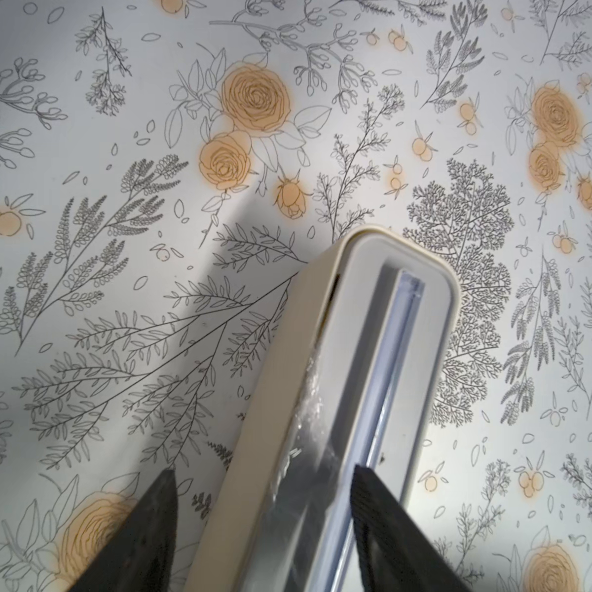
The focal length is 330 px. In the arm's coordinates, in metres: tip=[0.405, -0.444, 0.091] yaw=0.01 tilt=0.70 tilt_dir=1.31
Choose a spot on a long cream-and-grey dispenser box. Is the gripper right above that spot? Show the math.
Long cream-and-grey dispenser box: pixel (341, 403)
Spot straight below the gripper: (234, 439)
Gap right in the image ≈ 0.028 m
Gap up in the image ≈ 0.019 m
Image right, in the arm's axes = (cos(yaw), sin(yaw)) = (cos(0.01), sin(0.01)) = (1.000, 0.010)
Image up, in the arm's axes = (-sin(yaw), cos(yaw)) = (-0.010, 1.000)
Move = gap right · image right + gap up · image up = 0.028 · (1.000, 0.010) + 0.019 · (-0.010, 1.000) = (0.028, 0.019) m
Target = tip + move = (0.405, -0.444) + (0.028, 0.019) = (0.433, -0.425) m
Distance to move = √(0.028² + 0.019²) = 0.034 m
Lined up (within 0.02 m)? 0.034 ≥ 0.02, so no
